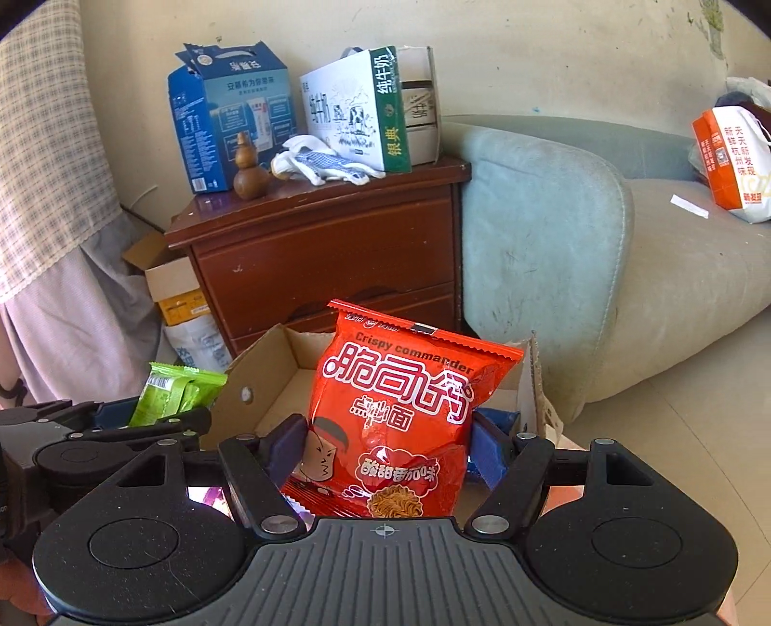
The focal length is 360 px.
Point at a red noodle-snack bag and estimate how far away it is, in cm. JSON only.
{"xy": [397, 387], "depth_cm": 12.5}
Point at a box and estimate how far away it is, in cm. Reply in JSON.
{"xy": [223, 92], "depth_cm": 49.4}
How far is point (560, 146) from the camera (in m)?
0.34
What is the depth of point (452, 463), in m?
0.12
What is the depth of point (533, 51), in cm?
72.9
